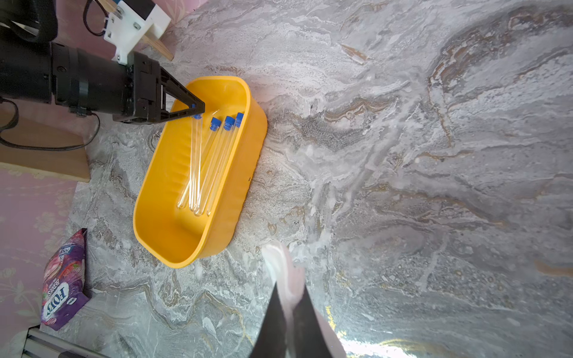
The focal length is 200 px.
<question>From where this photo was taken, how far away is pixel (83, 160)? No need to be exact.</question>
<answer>57 centimeters</answer>
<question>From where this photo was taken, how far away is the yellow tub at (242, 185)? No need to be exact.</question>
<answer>28 centimeters</answer>
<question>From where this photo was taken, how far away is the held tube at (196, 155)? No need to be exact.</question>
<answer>36 centimeters</answer>
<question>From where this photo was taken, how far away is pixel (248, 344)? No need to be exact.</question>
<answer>25 centimeters</answer>
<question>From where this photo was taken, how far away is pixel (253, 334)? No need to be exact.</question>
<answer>25 centimeters</answer>
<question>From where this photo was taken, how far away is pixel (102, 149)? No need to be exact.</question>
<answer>56 centimeters</answer>
